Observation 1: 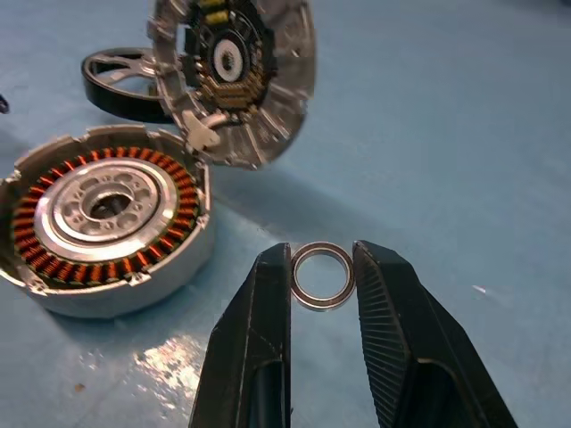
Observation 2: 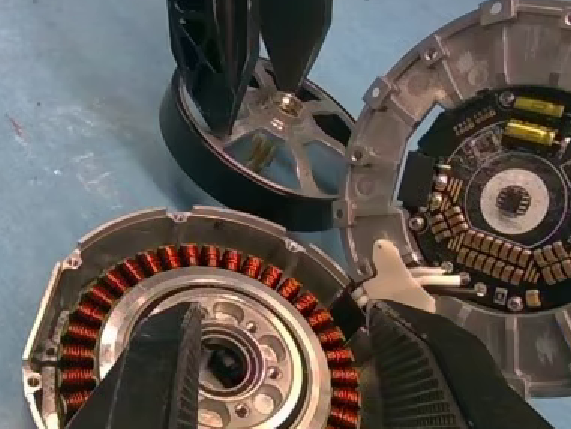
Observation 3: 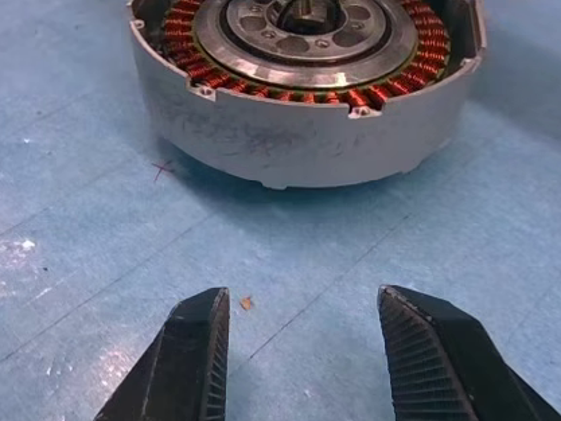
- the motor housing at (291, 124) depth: 4.5 inches.
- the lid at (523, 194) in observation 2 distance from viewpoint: 6.0 inches.
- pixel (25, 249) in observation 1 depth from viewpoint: 5.7 inches.
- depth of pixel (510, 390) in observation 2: 2.9 inches.
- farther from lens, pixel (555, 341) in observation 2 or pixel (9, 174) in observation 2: Pixel (9, 174) in observation 2.
